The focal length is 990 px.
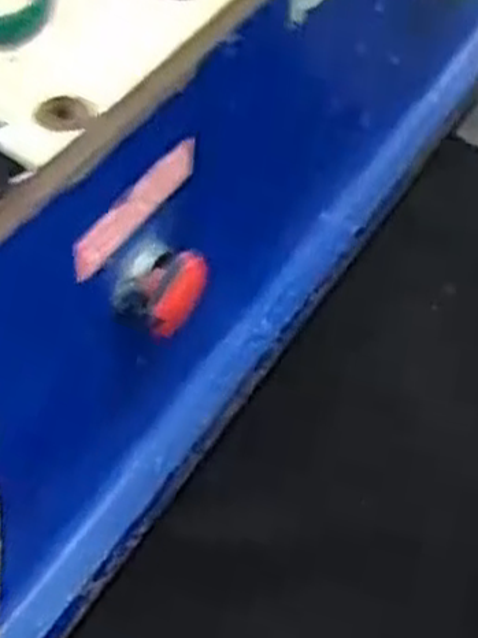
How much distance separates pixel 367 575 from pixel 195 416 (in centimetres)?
18.5

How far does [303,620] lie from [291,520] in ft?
0.218

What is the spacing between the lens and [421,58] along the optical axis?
656 millimetres

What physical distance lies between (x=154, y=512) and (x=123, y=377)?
72 mm

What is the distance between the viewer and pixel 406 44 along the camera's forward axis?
0.639m

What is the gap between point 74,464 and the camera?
1.603 ft

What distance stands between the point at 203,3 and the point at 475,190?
38.8 centimetres

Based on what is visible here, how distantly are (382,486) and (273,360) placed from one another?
0.404 ft

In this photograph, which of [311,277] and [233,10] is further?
[311,277]

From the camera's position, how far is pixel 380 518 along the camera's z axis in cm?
64.2

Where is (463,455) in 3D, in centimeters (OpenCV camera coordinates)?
(14.7, 8.9, 64.3)

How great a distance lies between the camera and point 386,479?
0.645 m

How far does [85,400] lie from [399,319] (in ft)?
0.965

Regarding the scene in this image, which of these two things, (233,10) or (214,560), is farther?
(214,560)

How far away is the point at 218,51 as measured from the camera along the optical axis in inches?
16.66

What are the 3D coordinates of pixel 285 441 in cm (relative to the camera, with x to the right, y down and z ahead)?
(3.1, 8.1, 64.6)

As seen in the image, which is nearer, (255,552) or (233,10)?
(233,10)

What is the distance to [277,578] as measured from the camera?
2.056 ft

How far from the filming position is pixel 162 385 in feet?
1.726

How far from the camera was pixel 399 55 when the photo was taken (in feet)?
2.102

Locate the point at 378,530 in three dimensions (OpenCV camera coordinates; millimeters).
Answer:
(92, 139, 640)
